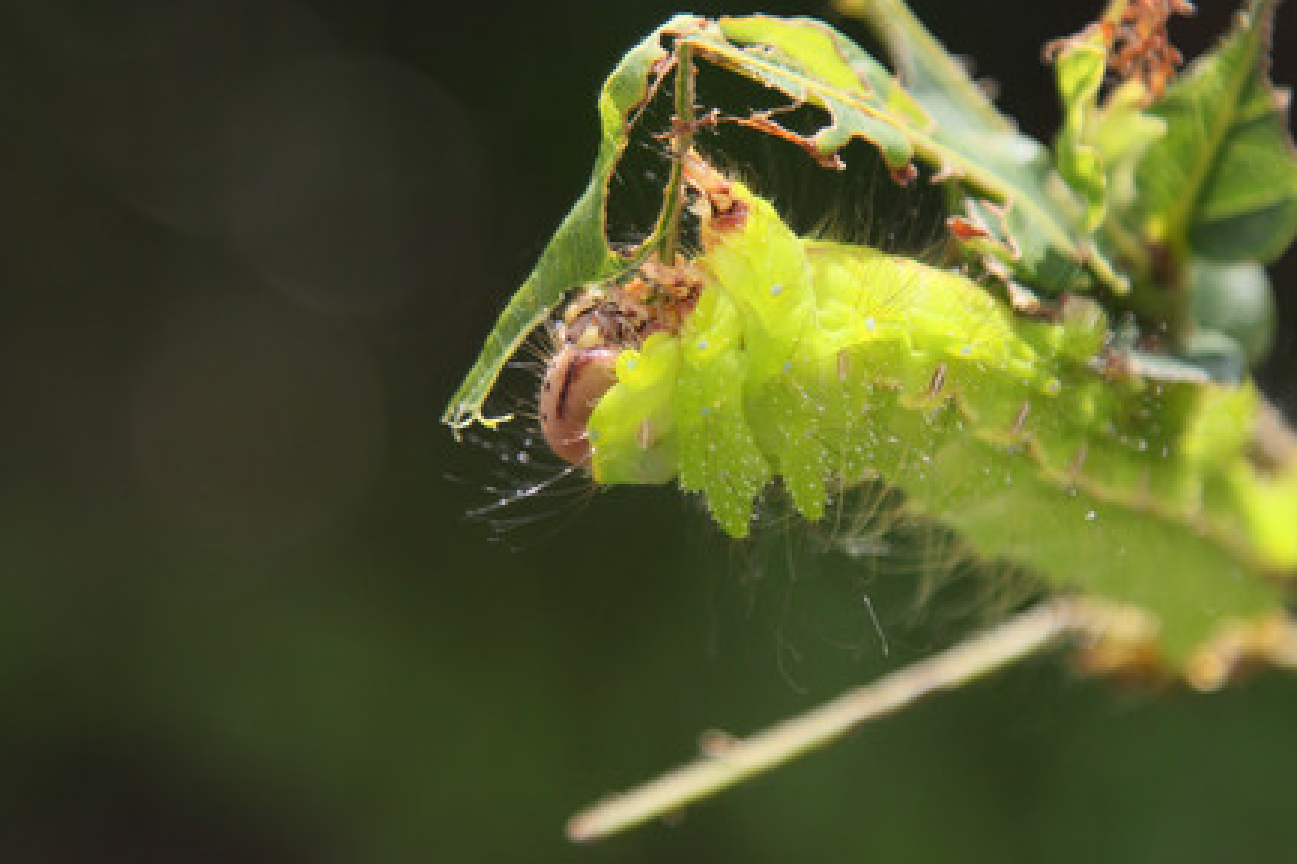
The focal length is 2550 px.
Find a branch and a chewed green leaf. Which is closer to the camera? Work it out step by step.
Branch: pixel (856, 713), depth ≈ 17.5 cm
Chewed green leaf: pixel (572, 234), depth ≈ 14.8 cm
Compare the depths: 14.8 < 17.5
Closer to the camera: chewed green leaf
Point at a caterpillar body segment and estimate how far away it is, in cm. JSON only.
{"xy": [951, 423], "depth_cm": 17.6}
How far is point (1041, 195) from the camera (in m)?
0.169
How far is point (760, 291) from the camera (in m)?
0.167
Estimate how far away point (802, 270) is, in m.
0.168
